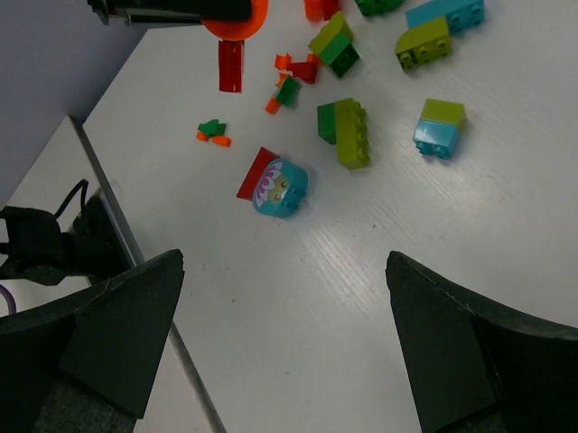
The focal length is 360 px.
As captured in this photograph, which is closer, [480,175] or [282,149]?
[480,175]

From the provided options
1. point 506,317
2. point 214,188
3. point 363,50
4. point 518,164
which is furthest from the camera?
point 214,188

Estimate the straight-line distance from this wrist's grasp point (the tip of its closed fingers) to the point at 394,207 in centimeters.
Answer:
21.7

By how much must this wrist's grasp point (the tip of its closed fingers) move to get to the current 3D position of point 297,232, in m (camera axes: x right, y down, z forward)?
(0.007, 0.001, 0.240)

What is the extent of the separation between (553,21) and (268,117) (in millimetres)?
287

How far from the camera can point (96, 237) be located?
1.719 feet

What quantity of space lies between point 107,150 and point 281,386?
46.8 centimetres

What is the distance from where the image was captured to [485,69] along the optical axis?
31.7cm

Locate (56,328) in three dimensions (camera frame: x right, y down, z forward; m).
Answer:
(-0.050, 0.024, 0.073)

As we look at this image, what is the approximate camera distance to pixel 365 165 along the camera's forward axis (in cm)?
35.4

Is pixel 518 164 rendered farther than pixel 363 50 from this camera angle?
No

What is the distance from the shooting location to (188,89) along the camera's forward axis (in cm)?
50.9

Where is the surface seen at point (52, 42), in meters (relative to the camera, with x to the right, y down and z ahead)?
(-0.385, -0.273, 0.556)

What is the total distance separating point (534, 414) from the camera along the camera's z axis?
6.1 centimetres

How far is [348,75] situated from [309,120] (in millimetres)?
63

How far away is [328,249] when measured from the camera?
36.8 centimetres

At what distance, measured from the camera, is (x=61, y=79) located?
1.980 ft

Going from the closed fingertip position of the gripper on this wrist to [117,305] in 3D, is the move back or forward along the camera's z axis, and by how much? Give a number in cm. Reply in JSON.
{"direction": "back", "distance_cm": 5.3}

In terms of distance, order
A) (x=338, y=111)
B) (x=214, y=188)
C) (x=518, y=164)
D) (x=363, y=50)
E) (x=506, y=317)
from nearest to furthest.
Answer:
(x=506, y=317), (x=518, y=164), (x=338, y=111), (x=363, y=50), (x=214, y=188)

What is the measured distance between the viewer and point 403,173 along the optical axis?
1.118 ft

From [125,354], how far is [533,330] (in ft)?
0.334

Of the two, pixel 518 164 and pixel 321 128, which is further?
pixel 321 128

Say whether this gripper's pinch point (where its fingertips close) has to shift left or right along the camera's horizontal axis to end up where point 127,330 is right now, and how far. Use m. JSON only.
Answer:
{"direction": "left", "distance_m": 0.043}

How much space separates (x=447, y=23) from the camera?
0.317 meters

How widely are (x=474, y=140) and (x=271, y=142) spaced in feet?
0.716

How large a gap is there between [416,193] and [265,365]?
0.795 ft

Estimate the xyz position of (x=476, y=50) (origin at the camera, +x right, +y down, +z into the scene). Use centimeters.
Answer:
(16.6, -15.1, 32.3)
